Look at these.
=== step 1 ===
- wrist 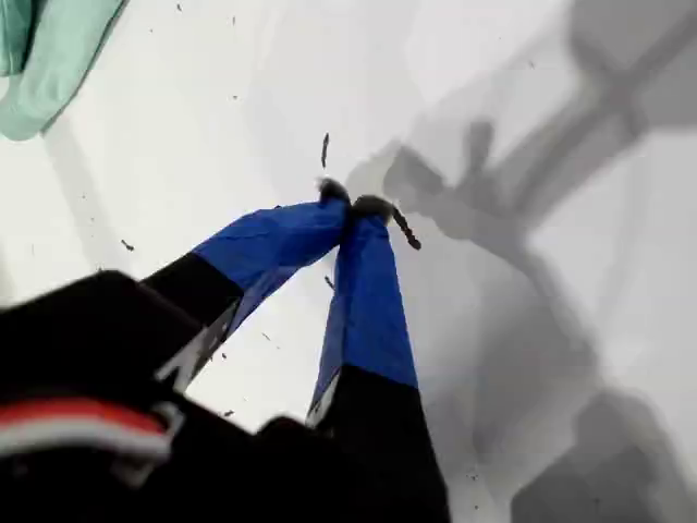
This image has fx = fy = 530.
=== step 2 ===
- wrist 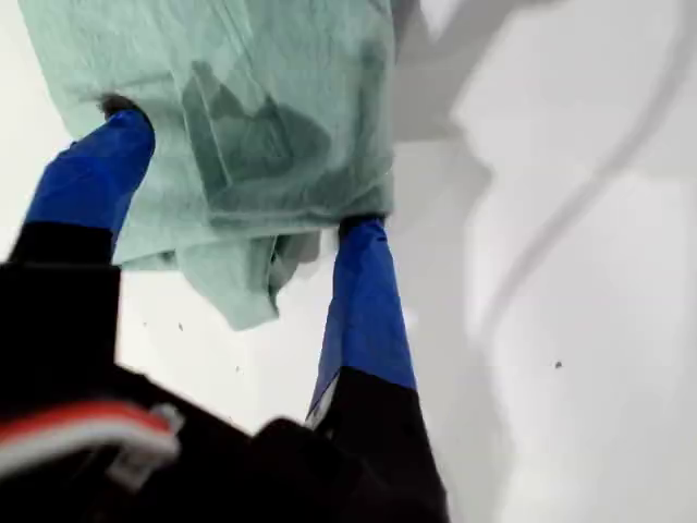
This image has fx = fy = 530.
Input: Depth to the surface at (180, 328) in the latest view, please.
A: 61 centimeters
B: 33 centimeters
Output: B
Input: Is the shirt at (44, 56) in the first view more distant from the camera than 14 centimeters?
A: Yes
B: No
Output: A
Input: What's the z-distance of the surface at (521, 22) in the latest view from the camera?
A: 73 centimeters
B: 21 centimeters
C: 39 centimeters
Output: B
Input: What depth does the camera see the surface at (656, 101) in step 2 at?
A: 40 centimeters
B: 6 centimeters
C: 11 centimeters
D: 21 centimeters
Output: D
